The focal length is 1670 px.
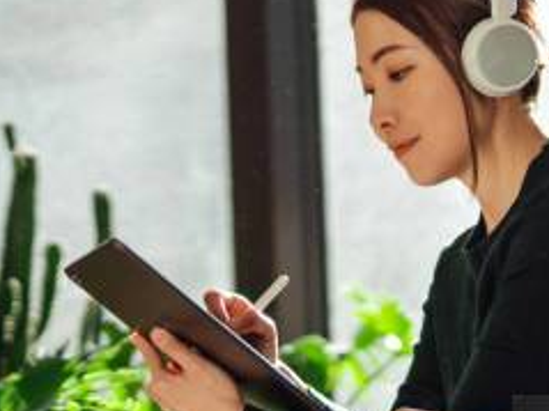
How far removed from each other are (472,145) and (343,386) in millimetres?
1093

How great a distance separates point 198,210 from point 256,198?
18cm

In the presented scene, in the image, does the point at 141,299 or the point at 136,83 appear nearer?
the point at 141,299

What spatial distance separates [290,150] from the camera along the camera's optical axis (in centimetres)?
302

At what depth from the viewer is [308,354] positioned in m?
2.59

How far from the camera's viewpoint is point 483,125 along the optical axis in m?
1.87

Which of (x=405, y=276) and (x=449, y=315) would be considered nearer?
(x=449, y=315)

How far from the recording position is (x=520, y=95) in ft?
6.23

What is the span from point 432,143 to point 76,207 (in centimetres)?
159

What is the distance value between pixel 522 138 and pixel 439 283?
0.27 metres

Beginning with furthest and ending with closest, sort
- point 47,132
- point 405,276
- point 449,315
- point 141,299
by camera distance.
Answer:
point 47,132
point 405,276
point 449,315
point 141,299

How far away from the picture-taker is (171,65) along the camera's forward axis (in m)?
3.24

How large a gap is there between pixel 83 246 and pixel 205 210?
314 mm

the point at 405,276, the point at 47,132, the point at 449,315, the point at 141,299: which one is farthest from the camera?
the point at 47,132

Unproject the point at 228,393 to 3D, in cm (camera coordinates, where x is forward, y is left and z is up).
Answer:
(171, 5, -19)

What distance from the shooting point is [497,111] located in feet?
6.14

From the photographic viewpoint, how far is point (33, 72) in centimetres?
348

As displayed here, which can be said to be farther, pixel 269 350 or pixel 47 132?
pixel 47 132

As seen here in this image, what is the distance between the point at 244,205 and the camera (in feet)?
9.97

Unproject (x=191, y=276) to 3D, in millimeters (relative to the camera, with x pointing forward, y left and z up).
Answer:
(3150, 155, -134)

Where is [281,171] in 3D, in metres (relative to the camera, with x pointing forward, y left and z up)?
(3.00, -0.01, 0.06)

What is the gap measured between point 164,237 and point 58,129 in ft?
1.21

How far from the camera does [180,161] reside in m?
3.20
